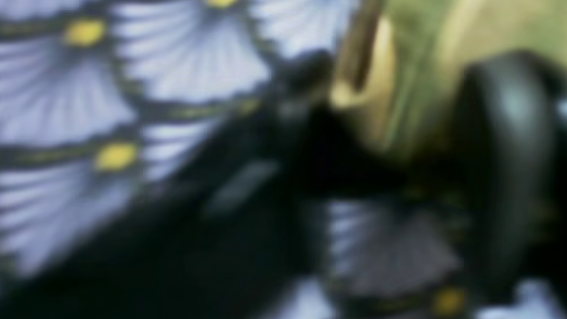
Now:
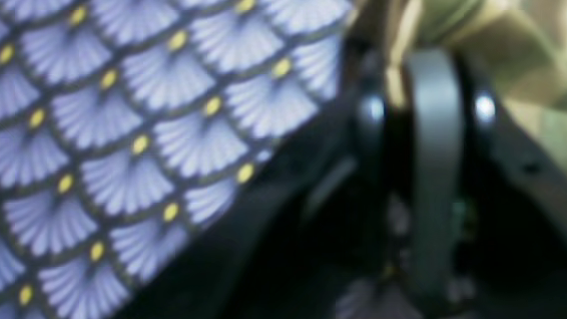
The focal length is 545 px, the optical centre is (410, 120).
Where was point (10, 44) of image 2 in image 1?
out of view
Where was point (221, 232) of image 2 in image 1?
on the gripper
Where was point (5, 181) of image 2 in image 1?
out of view
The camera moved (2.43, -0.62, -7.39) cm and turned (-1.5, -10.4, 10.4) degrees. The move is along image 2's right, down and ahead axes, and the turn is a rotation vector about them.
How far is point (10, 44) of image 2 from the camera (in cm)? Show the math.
Match in image 1: out of view, so can't triangulate
Depth by eye ~ 19.8 cm
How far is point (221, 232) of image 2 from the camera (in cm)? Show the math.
Match in image 1: it moves with the camera, so can't triangulate
Depth by eye ~ 7.1 cm
